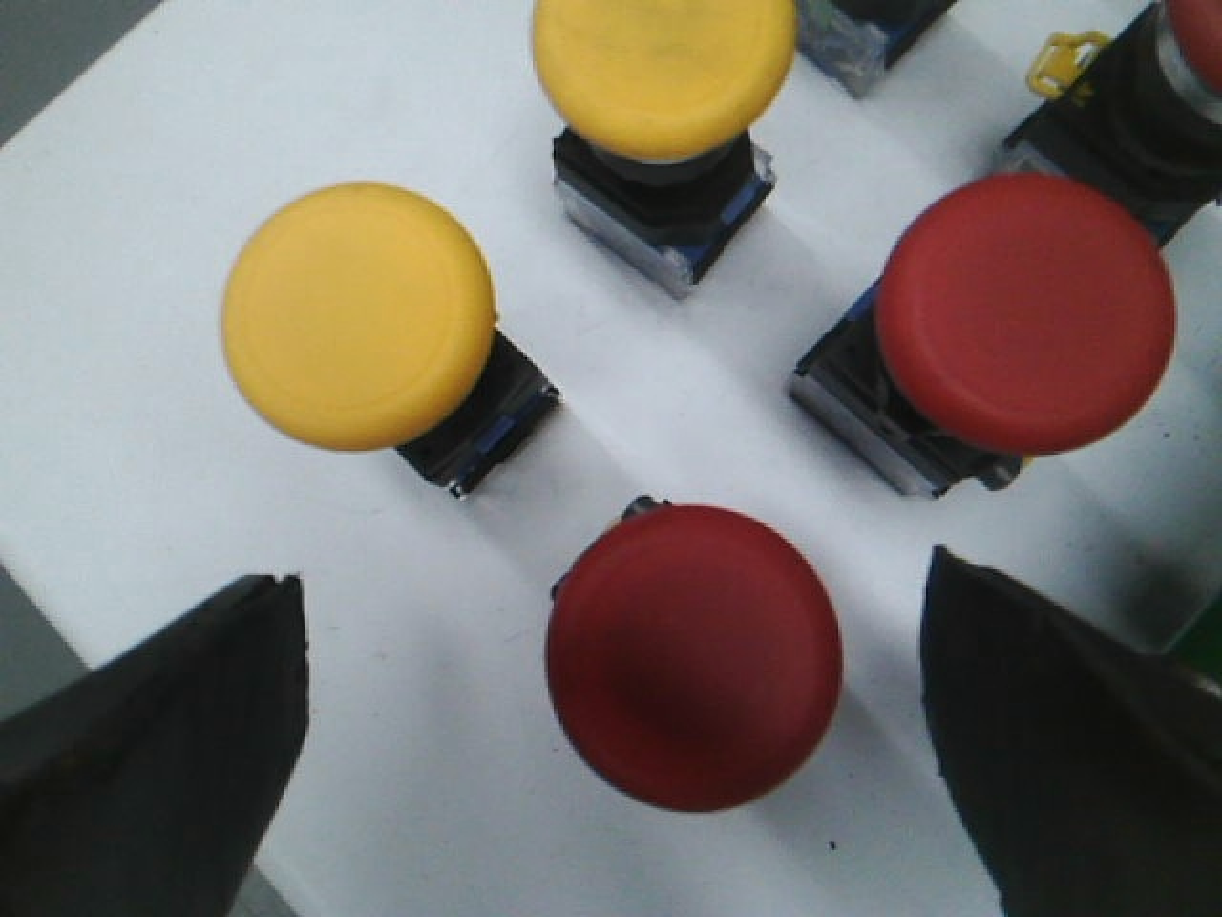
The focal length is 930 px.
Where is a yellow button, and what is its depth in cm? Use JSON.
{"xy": [358, 323], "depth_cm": 12.8}
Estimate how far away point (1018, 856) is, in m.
0.093
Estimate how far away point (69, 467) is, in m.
0.205
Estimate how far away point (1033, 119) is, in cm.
18.0
